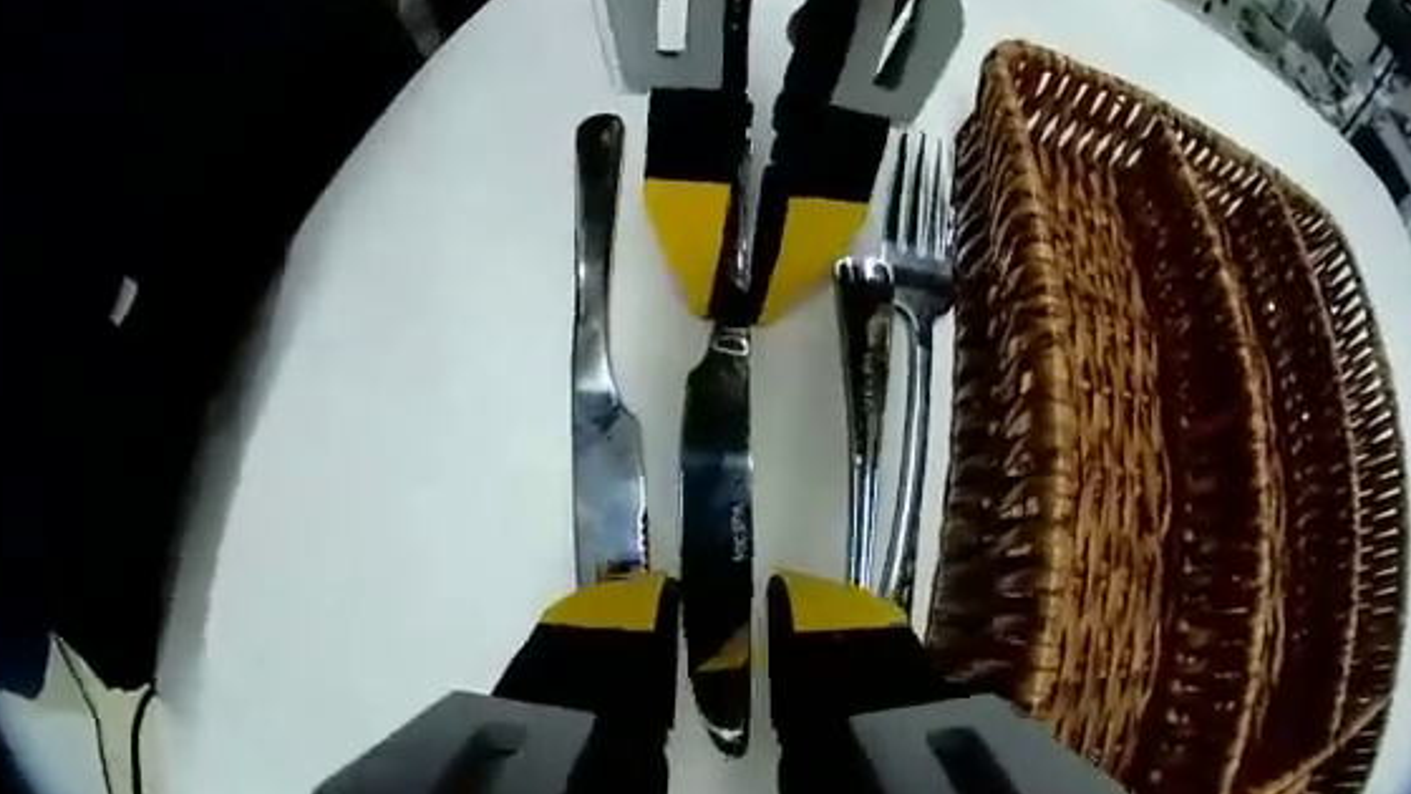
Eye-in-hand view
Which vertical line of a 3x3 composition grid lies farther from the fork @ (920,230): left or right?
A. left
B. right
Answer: A
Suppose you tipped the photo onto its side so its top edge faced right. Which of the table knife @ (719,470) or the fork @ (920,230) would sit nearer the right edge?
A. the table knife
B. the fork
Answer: B
